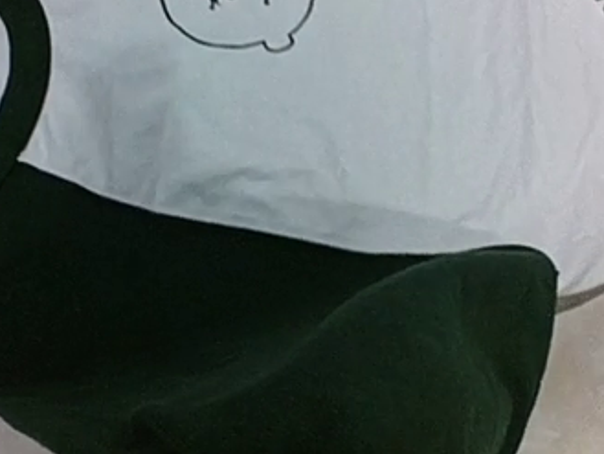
pixel (434, 11) range from camera: 34.2 cm
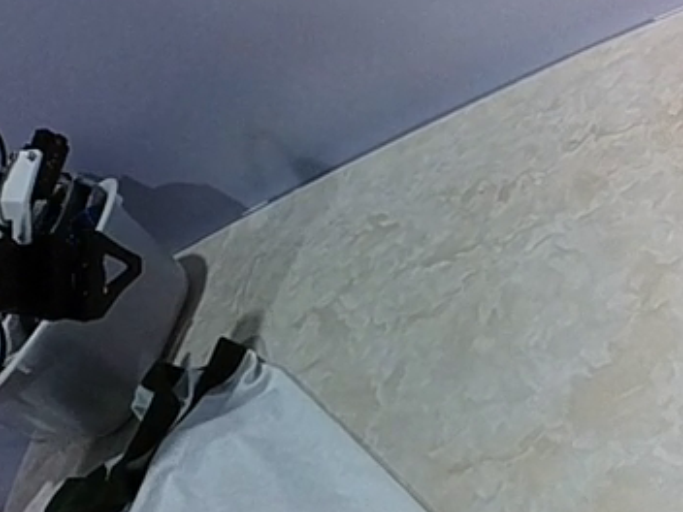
pixel (177, 361) range from camera: 67.0 cm
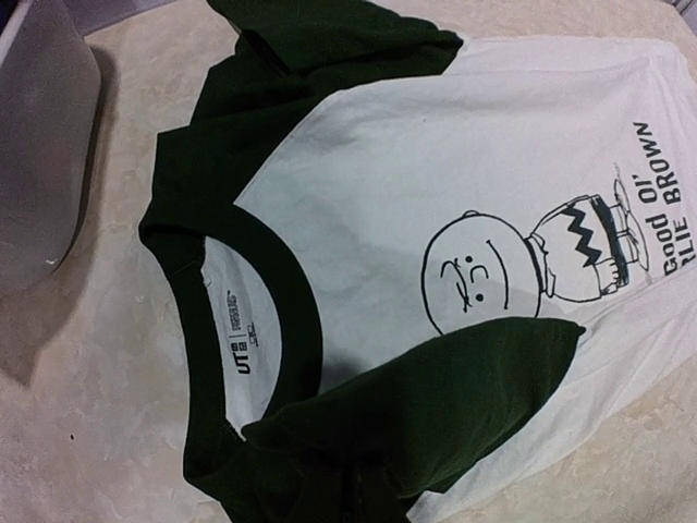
pixel (401, 327) range from camera: 22.6 cm
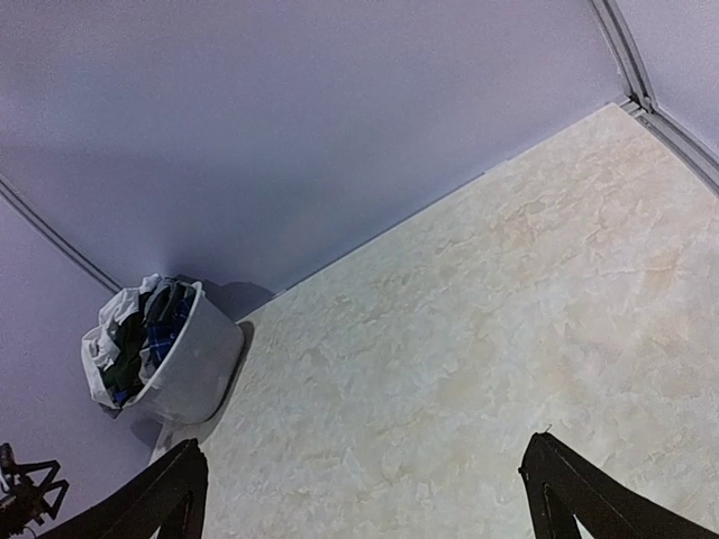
pixel (364, 175) range from camera: 61.3 cm
